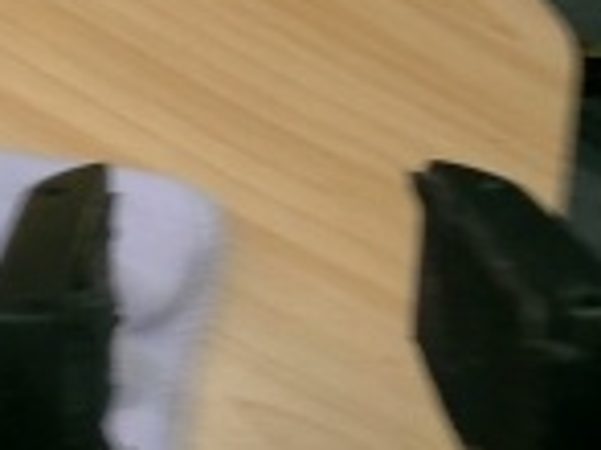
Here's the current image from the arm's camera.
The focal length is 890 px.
The distance from the camera to pixel (218, 337) is 22 centimeters.
Pixel (108, 100) lies at roughly 23 centimeters from the camera.
From the lens, pixel (6, 227) is about 20 centimeters away.
Straight-line distance, pixel (145, 382) to pixel (75, 87): 8 centimeters.
Pixel (112, 132) sits 23 centimeters from the camera.
The camera depth at pixel (590, 235) is 132 centimeters.
The picture puts pixel (75, 87) at a depth of 23 centimeters.
Going straight from pixel (590, 235) to pixel (112, 132) covers 118 centimeters.
